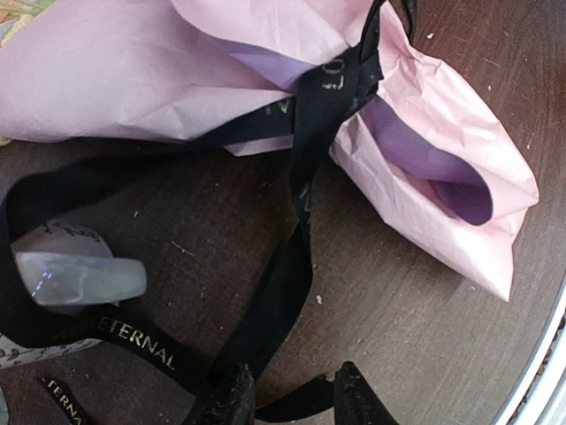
[INFO] depth at the black ribbon near <300, 177>: 13.2 centimetres
[INFO] the surface at <244, 335> z-depth: 16.3 centimetres
[INFO] the surface at <321, 374> depth estimate: 15.6 centimetres
[INFO] closest between the surface at <190, 67> and the surface at <64, 383>: the surface at <190, 67>
[INFO] larger camera distance the surface at <270, 119> or the surface at <258, 237>: the surface at <258, 237>
[INFO] measured depth of the surface at <422, 269>: 16.3 centimetres
